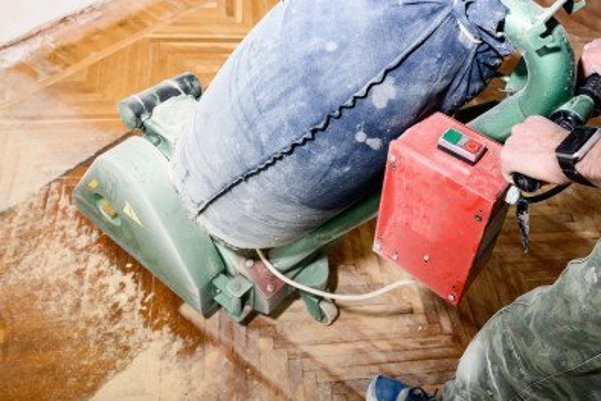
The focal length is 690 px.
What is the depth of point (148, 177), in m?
1.362
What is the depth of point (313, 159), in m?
1.044
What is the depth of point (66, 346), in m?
1.465
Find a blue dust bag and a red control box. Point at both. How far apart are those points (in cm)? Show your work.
Blue dust bag: pixel (339, 84), depth ≈ 96.4 cm
Red control box: pixel (441, 205), depth ≈ 99.2 cm
Gap in the image plane ≈ 22.4 cm
Depth gap = 99.2 - 96.4 = 2.8 cm
Straight-line distance = sqrt(gap in the image plane^2 + depth gap^2) = sqrt(22.4^2 + 2.8^2) = 22.6 cm
